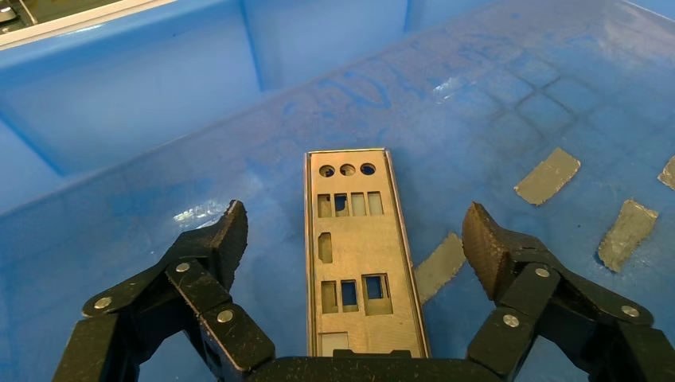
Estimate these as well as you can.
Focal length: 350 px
Question: Depth reading at pixel (169, 105)? A rough figure will do. Write numbers in words.
Answer: nineteen centimetres

Question: Seen from the camera, which is farther off, pixel (239, 234) or pixel (653, 169)?
Answer: pixel (653, 169)

Question: camera to pixel (397, 338) longer than camera to pixel (20, 124)?
Answer: no

Question: Depth estimate for pixel (274, 257), please. A rough figure will do. Write numbers in words.
Answer: sixteen centimetres

Question: i need the depth for pixel (379, 149)
A rough figure will do. Write numbers in words.
Answer: nineteen centimetres

Question: Compute the norm of the vector from pixel (653, 169) to pixel (169, 105). A rough figure will do. Write numbers in words.
Answer: twenty-seven centimetres

